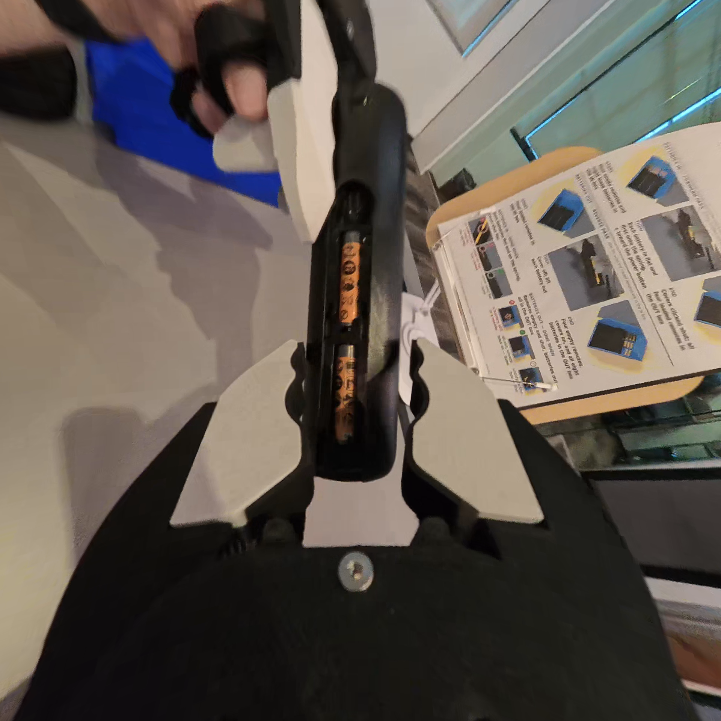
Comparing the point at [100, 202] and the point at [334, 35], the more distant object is the point at [100, 202].
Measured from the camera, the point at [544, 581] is 5.2 centimetres away.
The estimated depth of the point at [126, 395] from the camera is 25.0 centimetres.
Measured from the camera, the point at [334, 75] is 13.4 centimetres away.
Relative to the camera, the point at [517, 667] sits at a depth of 4.0 centimetres.
